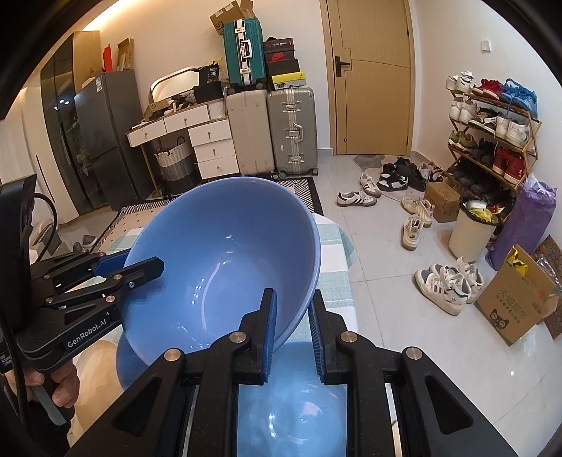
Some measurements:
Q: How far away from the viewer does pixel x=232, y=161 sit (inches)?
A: 59.8 in.
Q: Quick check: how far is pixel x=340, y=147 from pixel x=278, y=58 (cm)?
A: My estimate is 106.0 cm.
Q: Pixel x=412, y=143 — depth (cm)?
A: Roughly 188.7 cm from the viewpoint.
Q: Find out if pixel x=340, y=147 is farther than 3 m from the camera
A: no
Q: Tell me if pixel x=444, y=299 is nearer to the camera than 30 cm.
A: no
